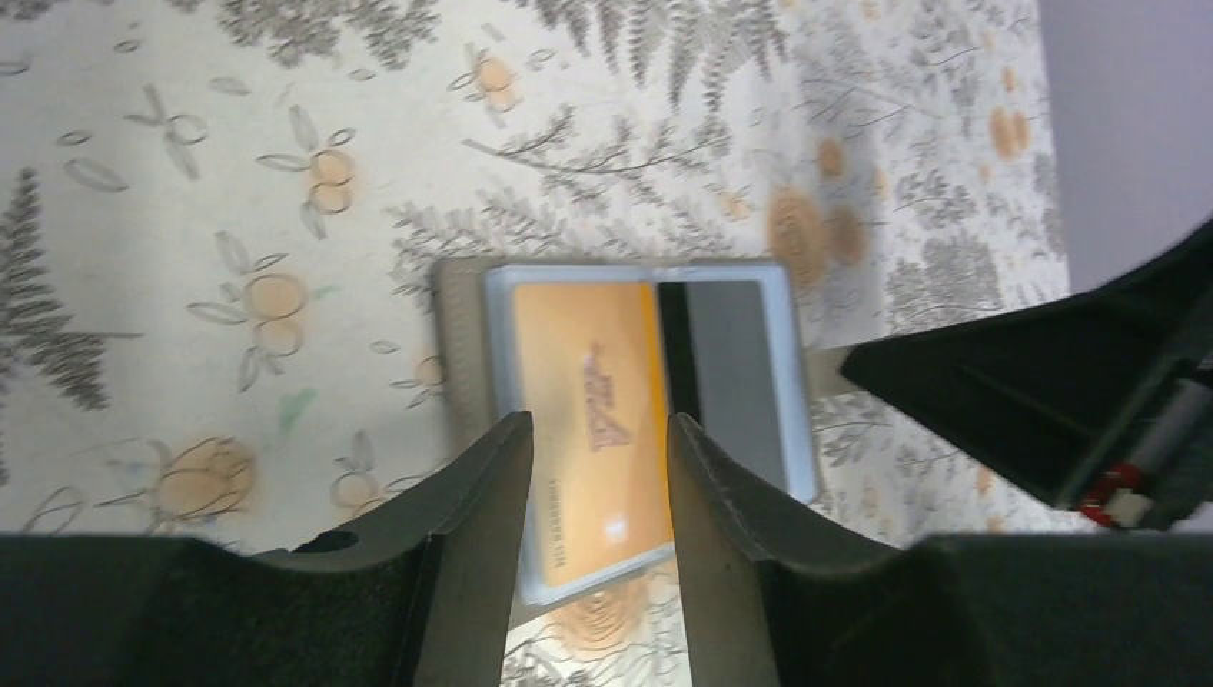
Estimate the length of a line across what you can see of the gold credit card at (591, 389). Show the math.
Physical span ≈ 8.5 cm
Edge pixels: (581, 284), (610, 564)
Apparent span = √((610 − 581)² + (564 − 284)²) = 281 px
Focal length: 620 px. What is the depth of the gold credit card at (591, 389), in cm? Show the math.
Depth = focal length × physical span / apparent span = 620 × 8.5 / 281 = 18.8 cm
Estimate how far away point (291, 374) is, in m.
0.147
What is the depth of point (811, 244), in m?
0.284
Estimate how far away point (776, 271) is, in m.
0.248
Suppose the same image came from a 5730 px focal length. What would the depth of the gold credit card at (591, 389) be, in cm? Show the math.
Depth = focal length × physical span / apparent span = 5730 × 8.5 / 281 = 173.3 cm
